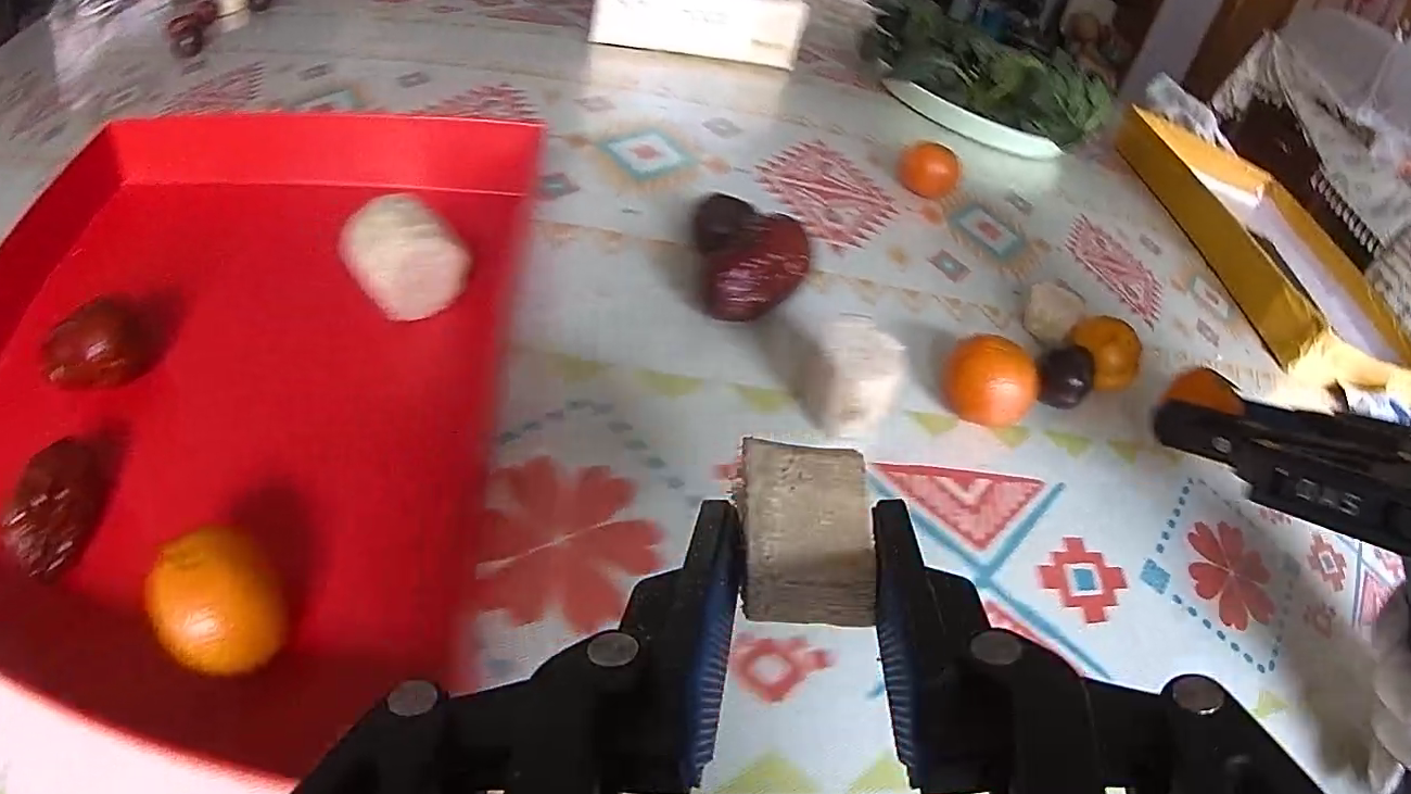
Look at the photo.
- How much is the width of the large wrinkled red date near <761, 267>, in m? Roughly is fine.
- Somewhere near 0.03 m.
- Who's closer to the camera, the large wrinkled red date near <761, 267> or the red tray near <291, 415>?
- Going with the red tray.
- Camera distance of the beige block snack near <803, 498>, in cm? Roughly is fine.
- Depth: 12 cm.
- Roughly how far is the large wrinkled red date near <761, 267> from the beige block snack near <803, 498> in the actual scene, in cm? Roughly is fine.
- Just about 13 cm.
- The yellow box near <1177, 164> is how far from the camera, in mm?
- 483 mm, roughly.
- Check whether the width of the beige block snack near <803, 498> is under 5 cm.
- yes
